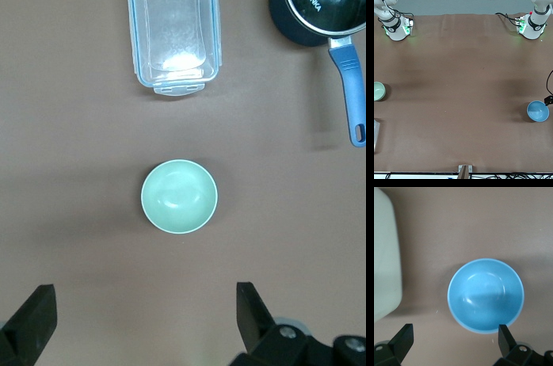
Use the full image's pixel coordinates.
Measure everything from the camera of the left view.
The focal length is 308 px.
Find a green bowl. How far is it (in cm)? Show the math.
Location: (180, 196)
Edges: (141, 196), (217, 196)
Size in pixels = 217 − 141 = 76 px
Physical size ≈ 14.0 cm
Distance from the camera = focal length × physical size ÷ size in pixels = 308 × 14.0 ÷ 76 = 56.7 cm
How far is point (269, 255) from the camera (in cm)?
61.6
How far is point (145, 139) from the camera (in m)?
0.58
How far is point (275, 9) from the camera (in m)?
0.52
